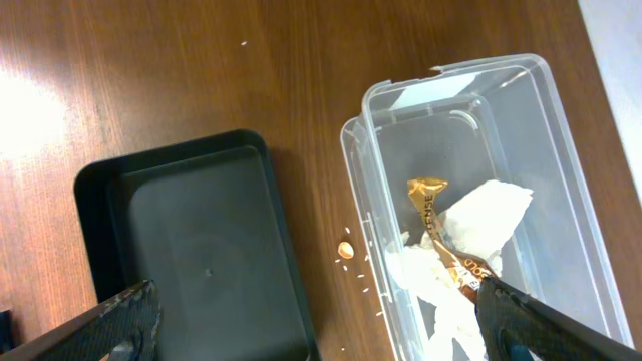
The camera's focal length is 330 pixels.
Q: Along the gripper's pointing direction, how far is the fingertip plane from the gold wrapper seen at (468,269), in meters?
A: 0.191 m
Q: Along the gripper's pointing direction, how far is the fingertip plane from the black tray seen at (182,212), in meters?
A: 0.231 m
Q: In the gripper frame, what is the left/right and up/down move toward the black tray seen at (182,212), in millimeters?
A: 152 mm to the left, 112 mm down
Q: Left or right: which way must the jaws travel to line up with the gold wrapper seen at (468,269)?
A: Right
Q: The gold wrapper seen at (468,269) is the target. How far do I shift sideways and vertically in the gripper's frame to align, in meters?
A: 0.152 m to the right, 0.156 m down
